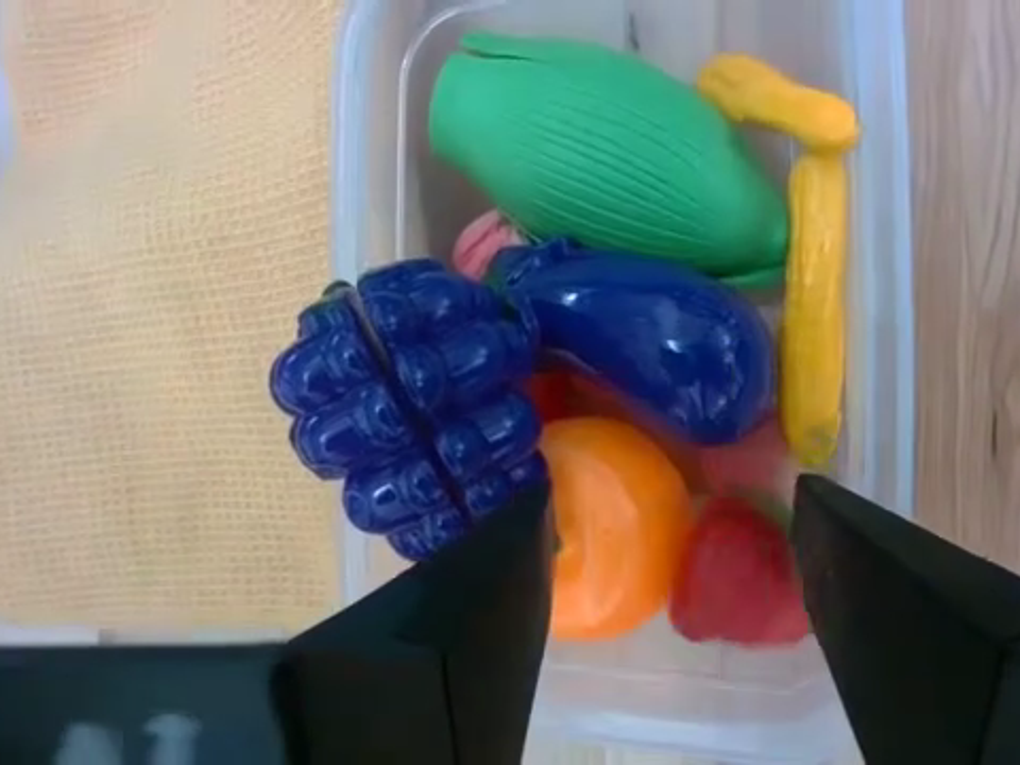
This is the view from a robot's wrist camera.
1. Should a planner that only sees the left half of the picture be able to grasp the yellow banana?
no
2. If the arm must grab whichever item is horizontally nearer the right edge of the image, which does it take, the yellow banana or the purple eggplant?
the yellow banana
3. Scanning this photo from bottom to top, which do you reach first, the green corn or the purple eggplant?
the purple eggplant
